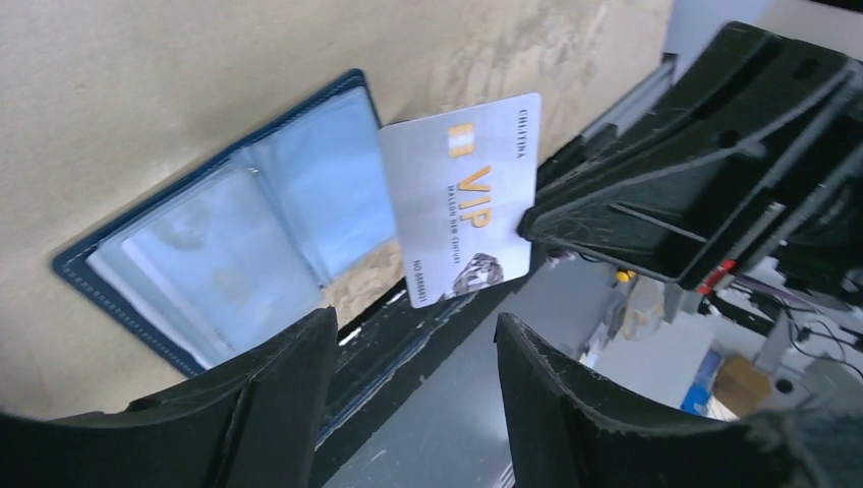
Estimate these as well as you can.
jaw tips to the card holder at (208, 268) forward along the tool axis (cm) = 4.3
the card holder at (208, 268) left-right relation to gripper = left
